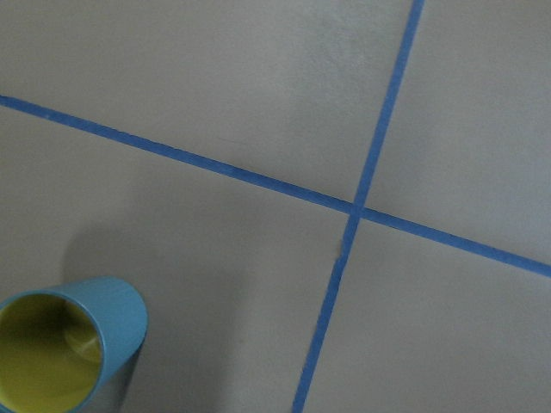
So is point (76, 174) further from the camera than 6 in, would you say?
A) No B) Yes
B
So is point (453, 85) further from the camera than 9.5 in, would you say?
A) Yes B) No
A
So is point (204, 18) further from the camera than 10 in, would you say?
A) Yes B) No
A
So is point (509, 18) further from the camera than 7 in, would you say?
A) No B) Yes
B
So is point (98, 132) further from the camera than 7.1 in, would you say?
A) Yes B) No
A
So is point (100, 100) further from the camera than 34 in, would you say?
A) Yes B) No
B
